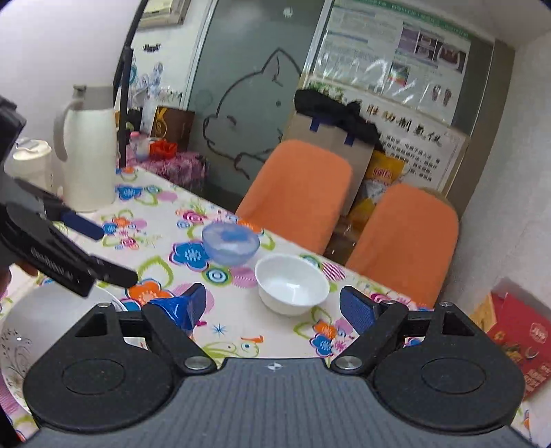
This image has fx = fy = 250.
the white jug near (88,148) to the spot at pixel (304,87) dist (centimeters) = 121
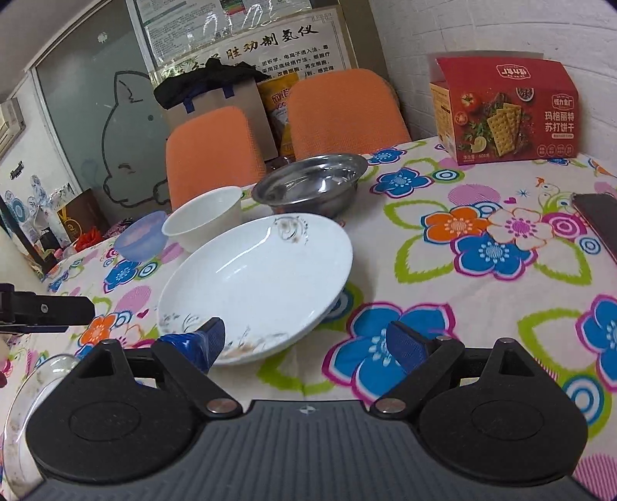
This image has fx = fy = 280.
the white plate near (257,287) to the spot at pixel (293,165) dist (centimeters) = 20
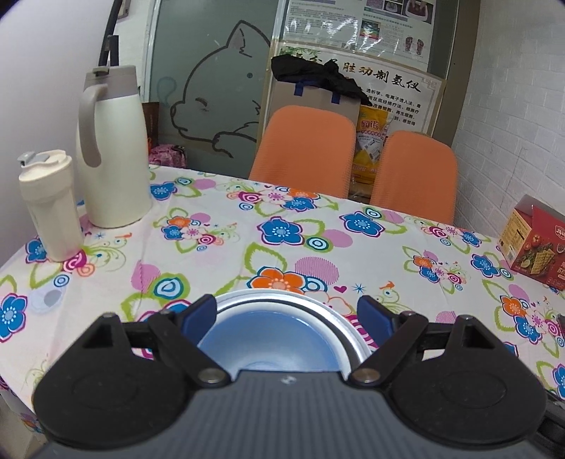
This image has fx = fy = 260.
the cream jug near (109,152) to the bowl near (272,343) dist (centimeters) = 34
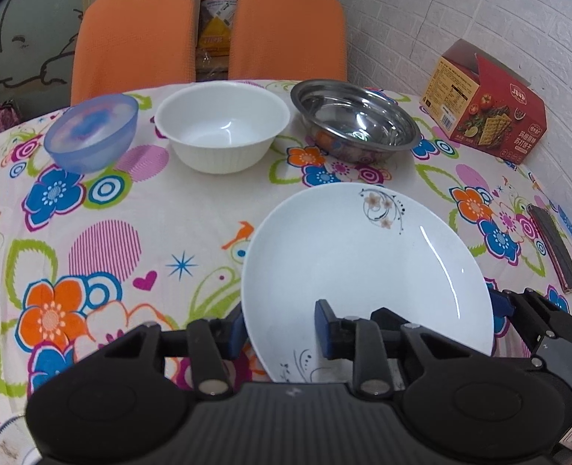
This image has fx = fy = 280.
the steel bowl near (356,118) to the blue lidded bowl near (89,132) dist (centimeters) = 30
